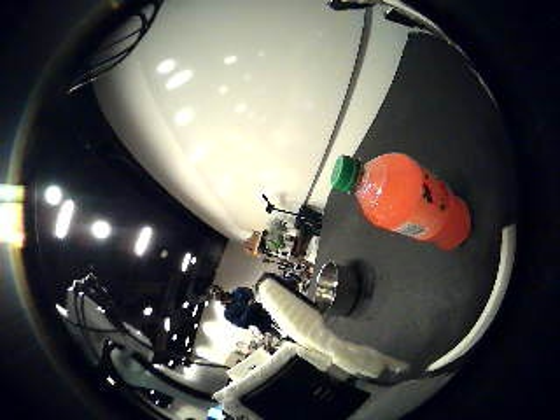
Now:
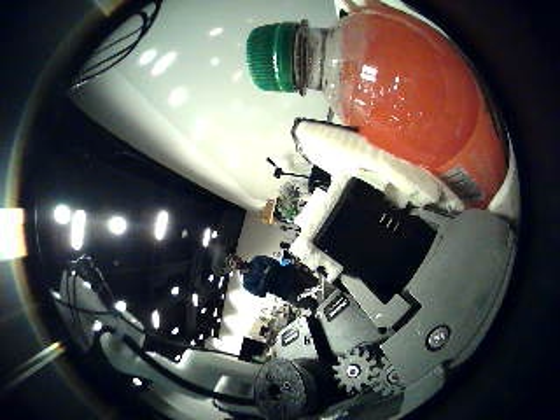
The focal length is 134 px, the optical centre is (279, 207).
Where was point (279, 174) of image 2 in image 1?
[270, 209]
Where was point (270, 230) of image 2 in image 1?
[253, 261]
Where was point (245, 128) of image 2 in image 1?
[247, 165]
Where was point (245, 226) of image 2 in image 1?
[226, 256]
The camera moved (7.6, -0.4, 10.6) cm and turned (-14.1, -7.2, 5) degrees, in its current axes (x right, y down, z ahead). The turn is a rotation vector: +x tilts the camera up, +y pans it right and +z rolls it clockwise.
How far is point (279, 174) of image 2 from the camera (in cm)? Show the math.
Same point in image 1: (270, 209)
Lens distortion: small
With the camera's turn undone = (270, 209) rotated by (14.1, 7.2, -5) degrees = (286, 176)
Parallax in x = 286 - 279 = 7 px, too small to triangulate
Estimated depth ≈ 127.0 cm
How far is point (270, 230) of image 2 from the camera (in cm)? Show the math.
Same point in image 1: (253, 261)
Lens distortion: small
With the camera's turn undone = (253, 261) rotated by (14.1, 7.2, -5) degrees = (274, 226)
Parallax in x = 274 - 270 = 4 px, too small to triangulate
Estimated depth ≈ 697.2 cm
